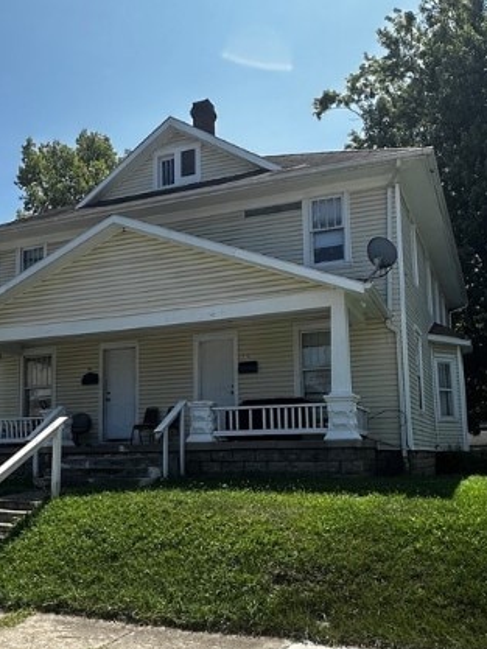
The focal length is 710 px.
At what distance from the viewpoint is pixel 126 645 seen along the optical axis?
18.8 feet

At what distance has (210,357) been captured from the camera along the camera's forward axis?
15377 millimetres

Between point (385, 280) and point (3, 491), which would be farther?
point (385, 280)

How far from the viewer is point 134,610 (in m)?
6.61

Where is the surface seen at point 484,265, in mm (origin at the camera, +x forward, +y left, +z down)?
(24048, -7915, -1906)

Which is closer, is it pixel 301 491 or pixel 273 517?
pixel 273 517

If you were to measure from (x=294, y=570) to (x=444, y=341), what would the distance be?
12.0m

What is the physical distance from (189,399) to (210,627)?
9.14m

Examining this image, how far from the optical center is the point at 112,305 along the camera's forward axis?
13975 millimetres

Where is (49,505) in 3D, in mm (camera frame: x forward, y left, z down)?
(9662, 2747, 2549)

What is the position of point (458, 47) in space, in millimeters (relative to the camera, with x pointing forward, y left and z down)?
(25530, -7335, -9479)

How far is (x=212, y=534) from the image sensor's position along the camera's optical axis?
26.0 ft

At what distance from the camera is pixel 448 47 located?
85.3 ft

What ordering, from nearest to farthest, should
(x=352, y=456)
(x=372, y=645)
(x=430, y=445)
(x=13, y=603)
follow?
(x=372, y=645)
(x=13, y=603)
(x=352, y=456)
(x=430, y=445)

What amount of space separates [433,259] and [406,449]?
854cm

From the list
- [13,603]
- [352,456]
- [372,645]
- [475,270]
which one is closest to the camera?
[372,645]

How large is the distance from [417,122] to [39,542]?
2310 cm

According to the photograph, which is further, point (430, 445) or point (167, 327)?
point (430, 445)

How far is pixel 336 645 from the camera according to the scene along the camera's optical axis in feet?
19.1

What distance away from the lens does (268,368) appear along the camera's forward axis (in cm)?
1477

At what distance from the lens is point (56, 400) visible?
1659 centimetres

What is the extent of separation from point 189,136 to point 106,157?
74.2ft

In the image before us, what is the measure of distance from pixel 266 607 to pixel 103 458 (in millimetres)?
6511
